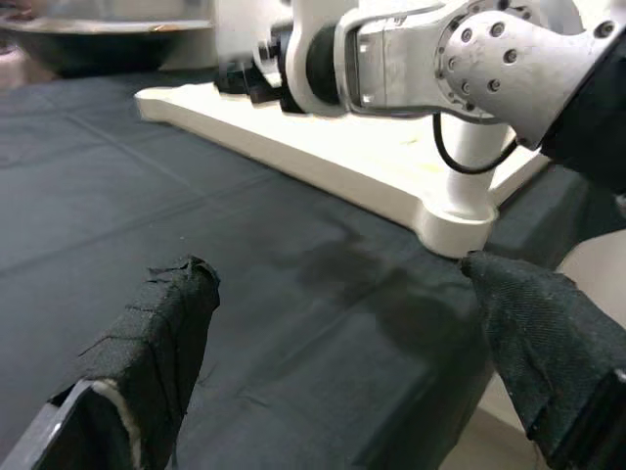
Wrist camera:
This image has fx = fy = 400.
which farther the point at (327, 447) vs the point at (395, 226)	The point at (395, 226).
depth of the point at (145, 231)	13.3 inches.
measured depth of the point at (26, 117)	22.3 inches.
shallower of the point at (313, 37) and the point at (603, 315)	The point at (603, 315).
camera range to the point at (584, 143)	6.4 inches.
